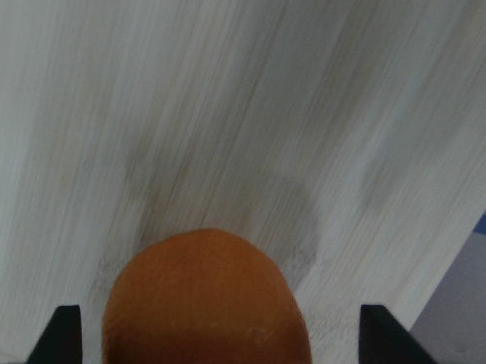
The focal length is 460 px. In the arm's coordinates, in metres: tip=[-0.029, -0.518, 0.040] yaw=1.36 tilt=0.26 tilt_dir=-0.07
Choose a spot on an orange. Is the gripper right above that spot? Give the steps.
Orange: at (203, 314)
Going straight down, the gripper lands at: (207, 259)
Offset right in the picture ~ -0.006 m
Offset up in the picture ~ 0.019 m (measured parallel to the ground, though from here the point appears below the landing spot)
Picture right, in the arm's axes = (cos(yaw), sin(yaw)) = (cos(1.36), sin(1.36)) = (0.209, 0.978)
Picture up, in the arm's axes = (-sin(yaw), cos(yaw)) = (-0.978, 0.209)
Move = offset right * picture right + offset up * picture up = -0.006 * (0.209, 0.978) + 0.019 * (-0.978, 0.209) = (-0.020, -0.002) m
Target = tip + move = (-0.029, -0.518) + (-0.020, -0.002) = (-0.049, -0.520) m
Distance to move = sqrt((-0.020)**2 + (-0.002)**2) = 0.02010 m
Lined up (within 0.02 m)? 0.02010 >= 0.02, so no
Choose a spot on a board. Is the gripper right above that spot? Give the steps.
Board: at (109, 86)
Going straight down, the gripper lands at: (207, 259)
Offset right in the picture ~ -0.035 m
Offset up in the picture ~ 0.076 m
Picture right, in the arm's axes = (cos(yaw), sin(yaw)) = (cos(1.36), sin(1.36)) = (0.209, 0.978)
Picture up, in the arm's axes = (-sin(yaw), cos(yaw)) = (-0.978, 0.209)
Move = offset right * picture right + offset up * picture up = -0.035 * (0.209, 0.978) + 0.076 * (-0.978, 0.209) = (-0.082, -0.018) m
Target = tip + move = (-0.029, -0.518) + (-0.082, -0.018) = (-0.111, -0.536) m
Distance to move = sqrt((-0.082)**2 + (-0.018)**2) = 0.084 m
Lined up (within 0.02 m)? 0.084 >= 0.02, so no
